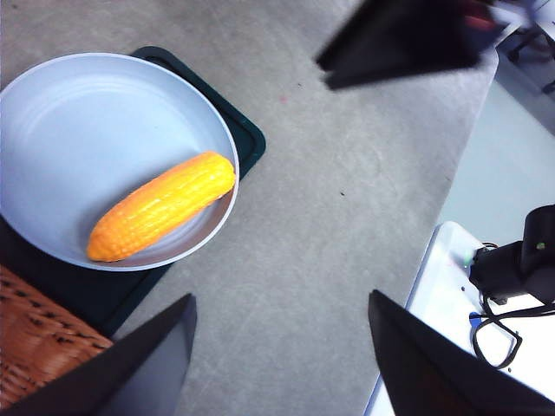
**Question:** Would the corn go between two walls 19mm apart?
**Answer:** nope

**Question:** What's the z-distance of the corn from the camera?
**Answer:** 326mm

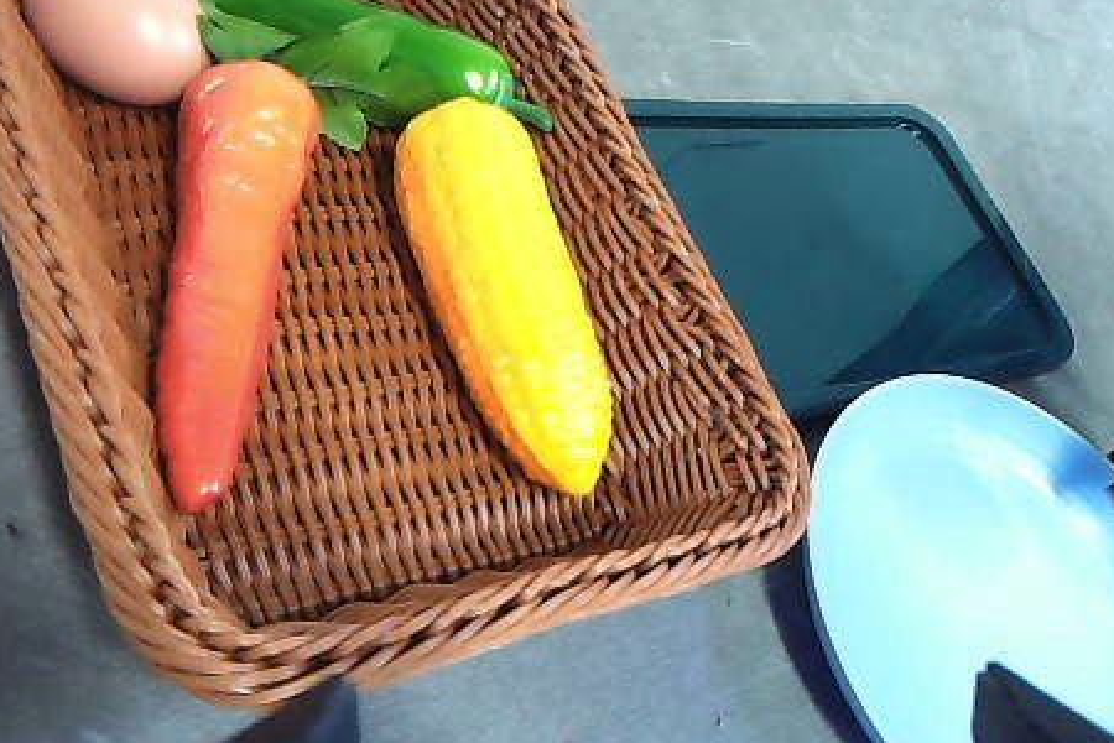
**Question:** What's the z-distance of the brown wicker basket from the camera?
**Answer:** 330mm

